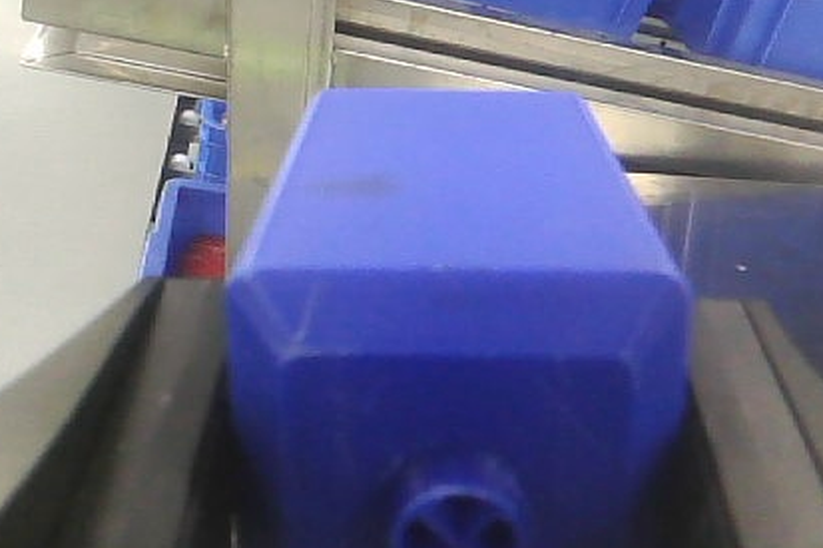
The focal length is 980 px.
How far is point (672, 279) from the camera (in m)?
0.086
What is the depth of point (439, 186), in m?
0.105
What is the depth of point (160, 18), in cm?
62.3
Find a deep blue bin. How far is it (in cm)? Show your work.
Pixel: (459, 315)
Edge pixels: (232, 366), (684, 366)
Span in the image = 684 - 232 = 452 px
Actual span ~ 4.1 cm
Distance from the camera = focal length * actual span / span in the image = 980 * 4.1 / 452 = 8.9 cm
